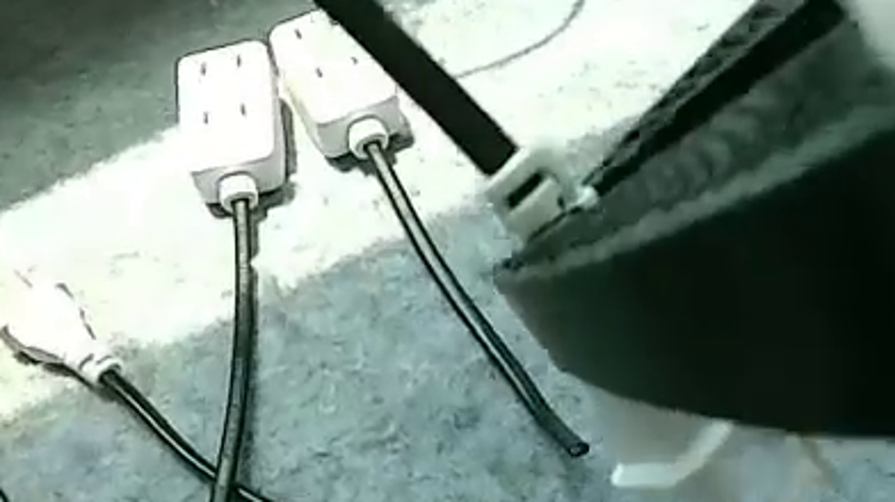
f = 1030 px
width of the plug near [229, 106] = 30 millimeters
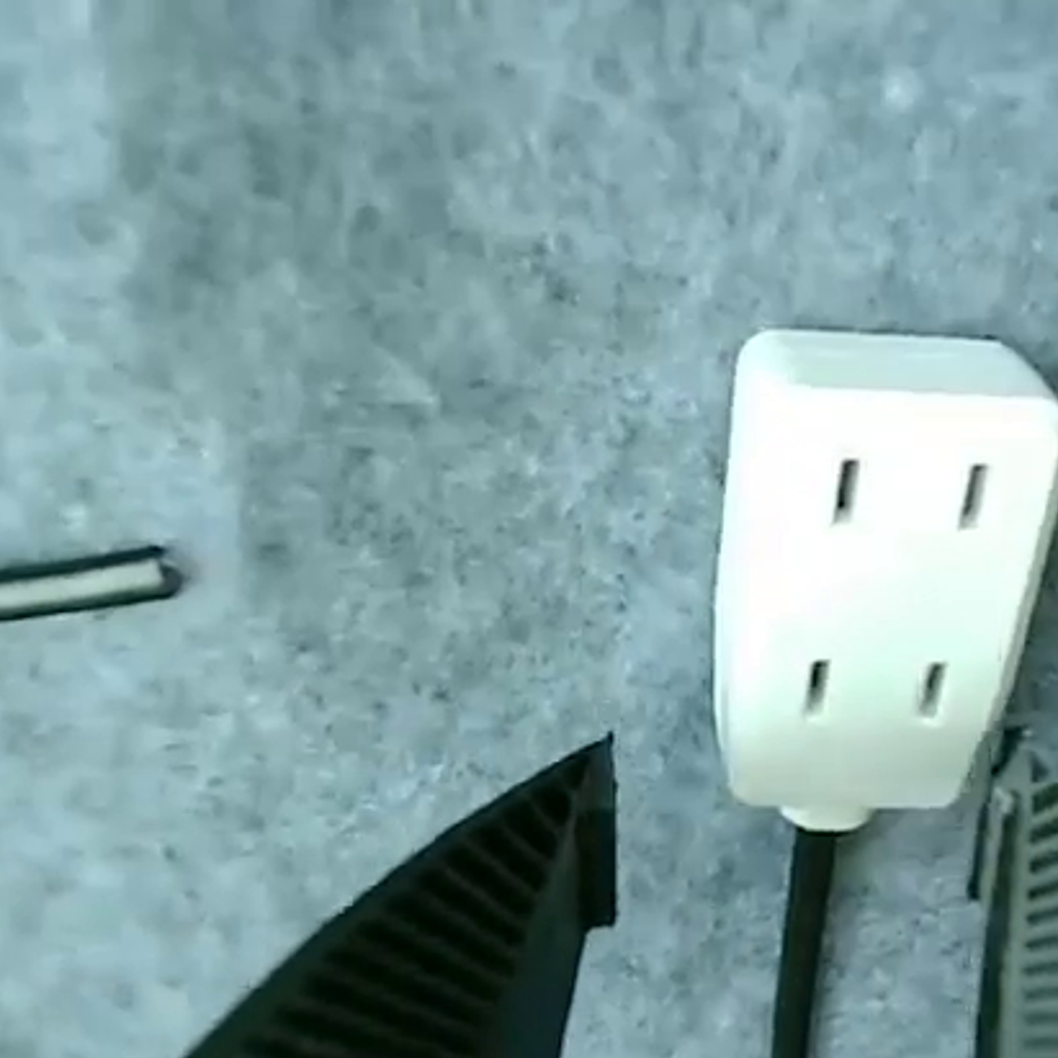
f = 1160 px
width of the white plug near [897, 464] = 32 millimeters
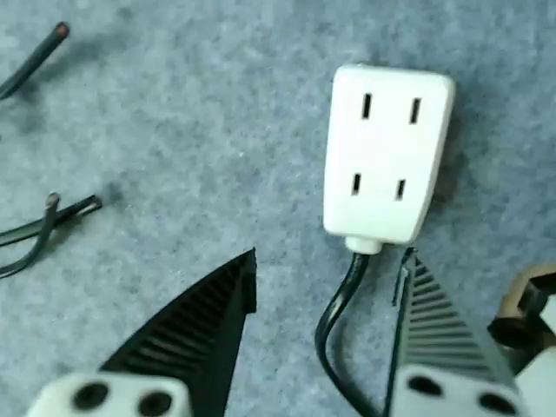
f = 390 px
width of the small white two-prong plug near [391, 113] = 29 millimeters
